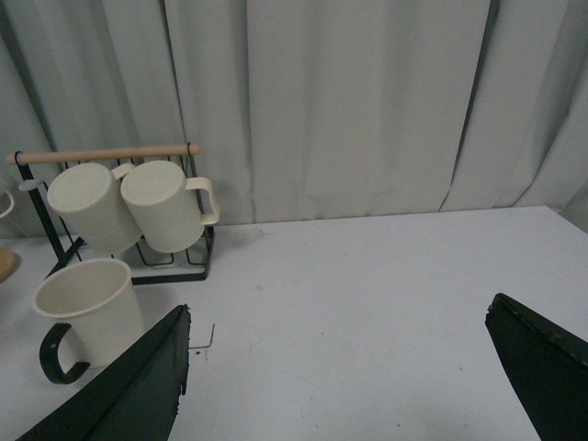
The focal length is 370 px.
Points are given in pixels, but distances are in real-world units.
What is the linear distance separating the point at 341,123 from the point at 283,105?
0.302ft

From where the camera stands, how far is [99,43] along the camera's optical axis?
46.4cm

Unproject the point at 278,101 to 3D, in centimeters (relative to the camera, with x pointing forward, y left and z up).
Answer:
(51.4, 2.2, 17.4)

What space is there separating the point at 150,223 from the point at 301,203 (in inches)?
10.77

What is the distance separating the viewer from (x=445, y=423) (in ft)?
1.108

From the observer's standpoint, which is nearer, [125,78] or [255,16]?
[255,16]

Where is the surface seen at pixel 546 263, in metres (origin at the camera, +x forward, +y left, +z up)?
(0.545, -0.379, -0.058)

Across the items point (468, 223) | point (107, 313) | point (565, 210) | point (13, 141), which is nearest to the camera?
point (107, 313)

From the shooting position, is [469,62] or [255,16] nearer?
[255,16]

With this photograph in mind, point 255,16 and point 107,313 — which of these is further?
point 255,16

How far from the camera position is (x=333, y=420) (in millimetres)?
343

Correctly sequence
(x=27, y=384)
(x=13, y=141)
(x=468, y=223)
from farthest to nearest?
(x=468, y=223), (x=13, y=141), (x=27, y=384)

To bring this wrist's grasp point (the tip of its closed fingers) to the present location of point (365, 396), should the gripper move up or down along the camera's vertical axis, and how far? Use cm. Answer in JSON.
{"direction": "down", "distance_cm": 14.9}

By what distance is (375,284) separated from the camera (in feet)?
1.681

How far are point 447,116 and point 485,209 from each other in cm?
23.8

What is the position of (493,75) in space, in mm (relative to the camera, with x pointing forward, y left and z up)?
(510, -280, 210)

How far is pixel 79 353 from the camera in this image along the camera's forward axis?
0.371 m

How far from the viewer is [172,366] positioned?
0.271 feet

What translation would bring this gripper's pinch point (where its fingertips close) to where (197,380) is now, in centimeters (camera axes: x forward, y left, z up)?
(28.4, 11.1, -14.2)

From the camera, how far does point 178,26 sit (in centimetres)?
44.3

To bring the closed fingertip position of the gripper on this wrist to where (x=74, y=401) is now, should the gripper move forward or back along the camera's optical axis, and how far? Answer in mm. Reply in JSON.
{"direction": "back", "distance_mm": 35}

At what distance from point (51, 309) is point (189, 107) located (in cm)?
30.2

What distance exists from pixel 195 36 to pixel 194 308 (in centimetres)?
34.7

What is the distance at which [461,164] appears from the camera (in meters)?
0.604

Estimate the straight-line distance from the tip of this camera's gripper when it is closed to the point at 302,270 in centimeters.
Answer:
44.6

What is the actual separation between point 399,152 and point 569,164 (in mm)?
305

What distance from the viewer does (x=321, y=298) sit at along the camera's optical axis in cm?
49.2
